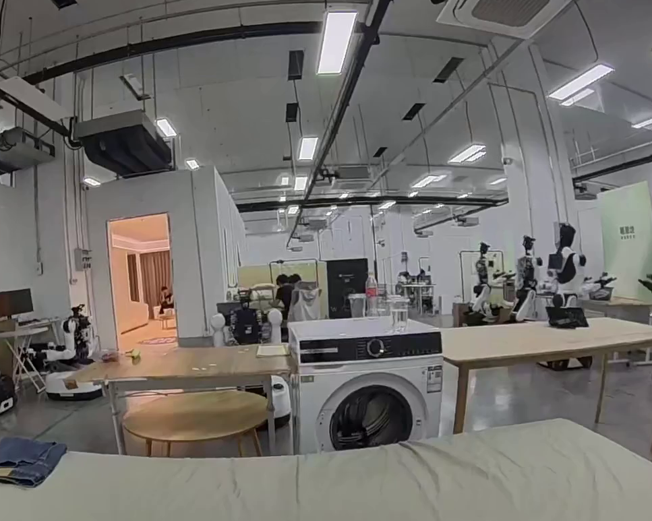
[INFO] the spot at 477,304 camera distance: 21.4 ft.
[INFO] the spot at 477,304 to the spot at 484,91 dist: 13.9 ft.
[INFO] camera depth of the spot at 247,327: 9.1 ft.
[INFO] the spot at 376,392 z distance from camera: 4.8 ft.
